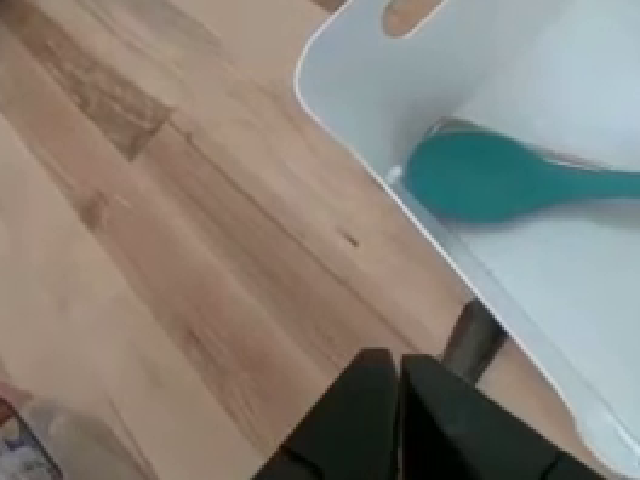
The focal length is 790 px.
Question: Say how far the surface at (515,406) is from the surface at (536,23). Answer in inches. No need to be exact.
Answer: 6 inches.

Question: The surface at (311,59) and the surface at (376,236): how much farther off is the second one? Answer in inches. No need to be exact.
Answer: 2 inches.

Question: I'd like the distance from the camera to the surface at (456,306). Answer in inches. No need to be exact.
Answer: 12 inches.

Question: Check whether the distance from the camera to the surface at (515,406) is below 4.5 inches.
Answer: No.

Question: distance camera the surface at (553,13)
Answer in inches. No need to be exact.
Answer: 13 inches.

Question: Tell me the distance between the surface at (311,59) and the surface at (524,134). Answer in inches. No need to be exact.
Answer: 4 inches.

